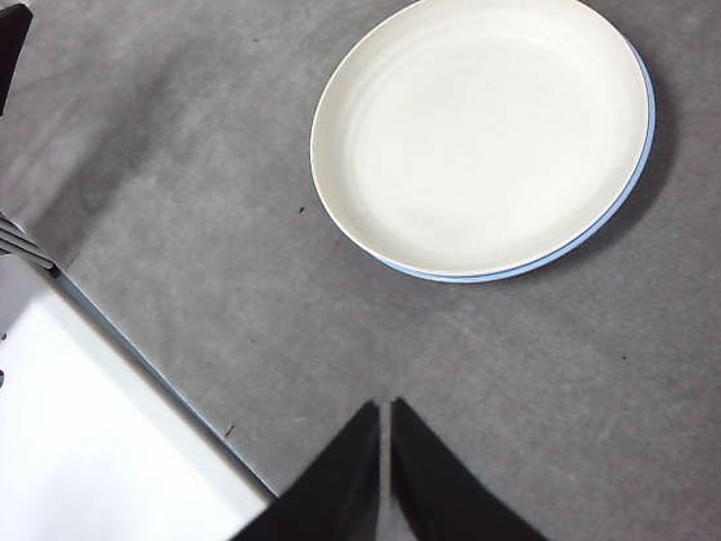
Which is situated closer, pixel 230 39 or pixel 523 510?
pixel 523 510

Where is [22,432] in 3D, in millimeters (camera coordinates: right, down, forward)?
(-248, 119, 442)

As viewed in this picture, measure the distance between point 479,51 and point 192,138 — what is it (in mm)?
241

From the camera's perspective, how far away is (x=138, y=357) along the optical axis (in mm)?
433

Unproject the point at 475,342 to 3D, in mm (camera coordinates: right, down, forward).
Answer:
(66, 42, 337)

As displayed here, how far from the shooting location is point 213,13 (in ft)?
1.783

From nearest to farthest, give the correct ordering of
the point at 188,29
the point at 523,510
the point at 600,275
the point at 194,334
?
the point at 523,510 → the point at 600,275 → the point at 194,334 → the point at 188,29

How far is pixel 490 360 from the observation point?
329mm

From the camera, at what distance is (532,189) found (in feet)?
1.149

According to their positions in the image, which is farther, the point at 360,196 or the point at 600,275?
the point at 360,196

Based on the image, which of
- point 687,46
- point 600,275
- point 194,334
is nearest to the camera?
point 600,275

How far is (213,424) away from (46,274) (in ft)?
0.747

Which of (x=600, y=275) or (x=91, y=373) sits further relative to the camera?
(x=91, y=373)

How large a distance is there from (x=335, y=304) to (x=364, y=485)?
292mm

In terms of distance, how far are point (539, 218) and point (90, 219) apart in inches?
14.49

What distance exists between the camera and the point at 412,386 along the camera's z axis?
0.341m

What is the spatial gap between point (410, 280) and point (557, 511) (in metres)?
0.154

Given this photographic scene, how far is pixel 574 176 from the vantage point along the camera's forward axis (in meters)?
0.341

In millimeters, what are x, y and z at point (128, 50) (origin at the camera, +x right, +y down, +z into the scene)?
(-220, -209, 572)

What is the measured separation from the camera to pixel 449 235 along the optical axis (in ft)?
1.180

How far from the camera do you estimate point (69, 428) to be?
426 millimetres

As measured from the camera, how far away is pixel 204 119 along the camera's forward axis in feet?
1.626

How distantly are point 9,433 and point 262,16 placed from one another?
39.0 centimetres
